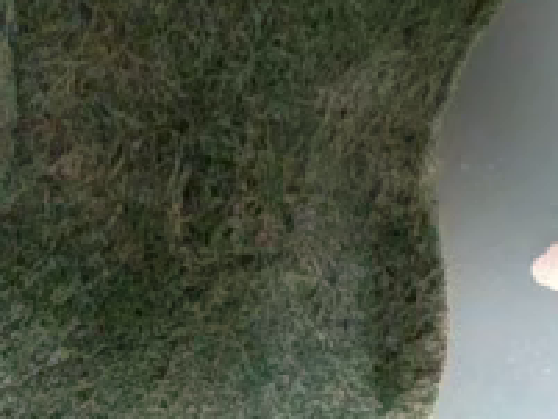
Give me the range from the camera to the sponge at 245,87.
~91 mm.

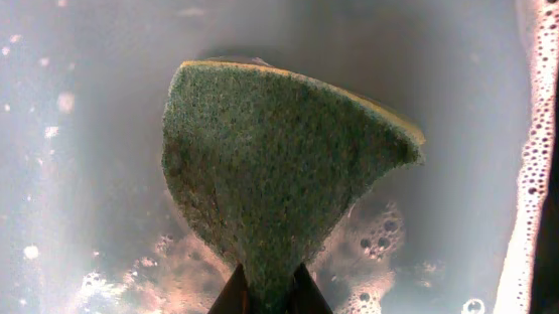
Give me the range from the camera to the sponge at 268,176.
~83 mm.

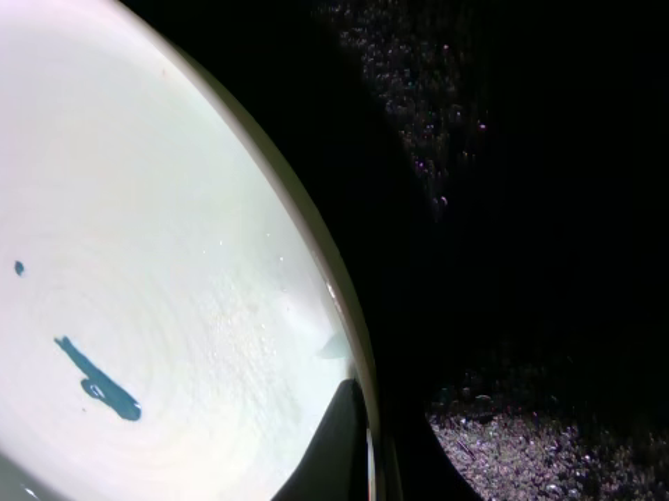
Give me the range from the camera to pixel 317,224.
~90 mm.

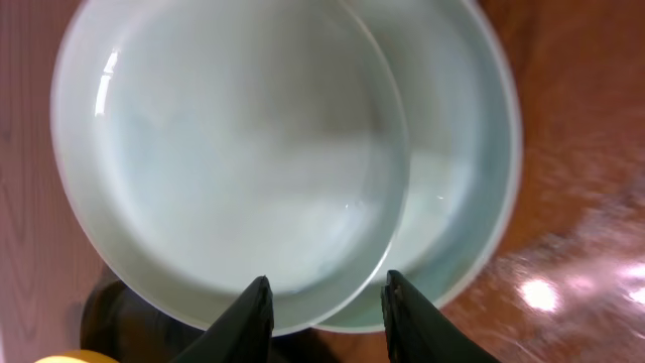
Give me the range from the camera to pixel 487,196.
~131 mm.

